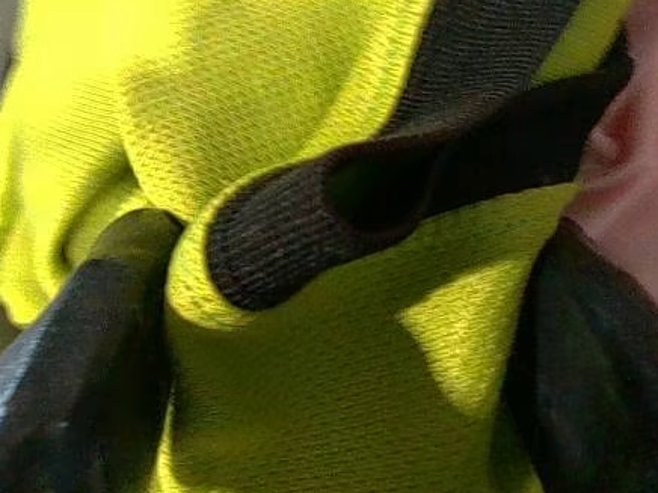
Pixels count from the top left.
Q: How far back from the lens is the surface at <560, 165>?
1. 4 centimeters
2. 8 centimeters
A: 2
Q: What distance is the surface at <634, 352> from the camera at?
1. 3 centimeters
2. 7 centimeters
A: 2
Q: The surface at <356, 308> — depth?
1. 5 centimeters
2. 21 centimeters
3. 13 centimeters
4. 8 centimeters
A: 4
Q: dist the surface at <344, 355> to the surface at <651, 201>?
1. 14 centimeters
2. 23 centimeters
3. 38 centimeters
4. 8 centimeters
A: 4
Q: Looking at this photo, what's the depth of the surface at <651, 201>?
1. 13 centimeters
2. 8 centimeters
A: 1
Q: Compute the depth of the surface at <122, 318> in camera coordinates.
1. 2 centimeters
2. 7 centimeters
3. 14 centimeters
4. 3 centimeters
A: 2
